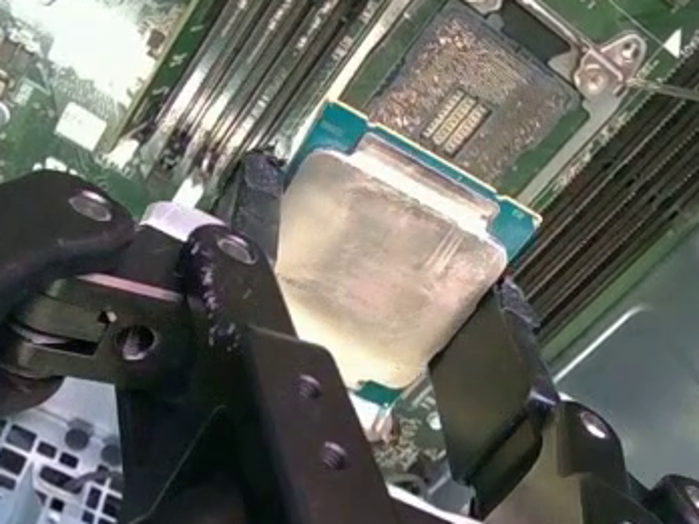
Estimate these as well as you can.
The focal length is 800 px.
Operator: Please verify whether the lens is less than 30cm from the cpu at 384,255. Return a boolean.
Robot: True
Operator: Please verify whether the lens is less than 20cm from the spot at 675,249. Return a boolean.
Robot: False
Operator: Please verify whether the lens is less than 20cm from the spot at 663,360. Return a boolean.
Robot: False
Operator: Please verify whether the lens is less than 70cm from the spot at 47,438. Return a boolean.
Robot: True
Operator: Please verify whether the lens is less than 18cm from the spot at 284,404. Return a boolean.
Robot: True
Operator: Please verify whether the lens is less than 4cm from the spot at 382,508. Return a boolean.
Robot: False
